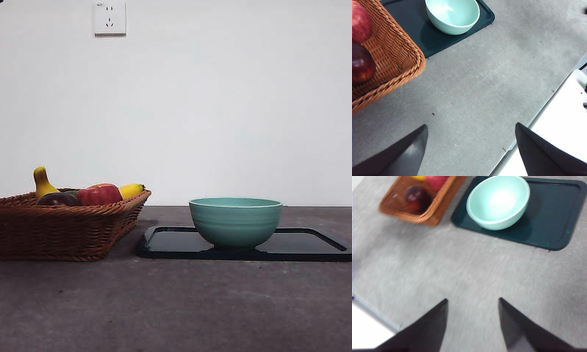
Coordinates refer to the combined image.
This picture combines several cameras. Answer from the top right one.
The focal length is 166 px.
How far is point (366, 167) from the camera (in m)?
0.072
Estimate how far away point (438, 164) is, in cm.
28.9
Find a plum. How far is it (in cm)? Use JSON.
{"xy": [361, 64], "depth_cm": 24.8}
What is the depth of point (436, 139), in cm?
30.3
